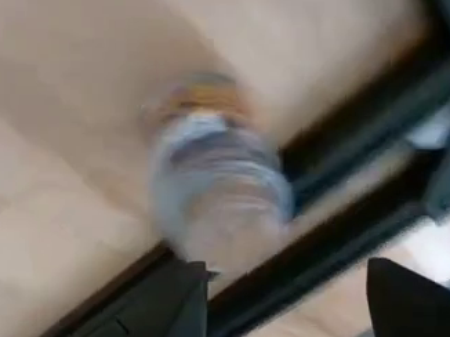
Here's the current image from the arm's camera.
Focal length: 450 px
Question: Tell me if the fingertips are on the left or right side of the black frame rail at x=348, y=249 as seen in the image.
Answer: Left.

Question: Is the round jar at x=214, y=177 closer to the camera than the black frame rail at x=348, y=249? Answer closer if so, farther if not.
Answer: Closer.

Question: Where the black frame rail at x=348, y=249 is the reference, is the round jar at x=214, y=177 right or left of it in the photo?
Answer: Left.

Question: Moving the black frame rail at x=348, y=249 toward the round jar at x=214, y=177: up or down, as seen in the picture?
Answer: Up.

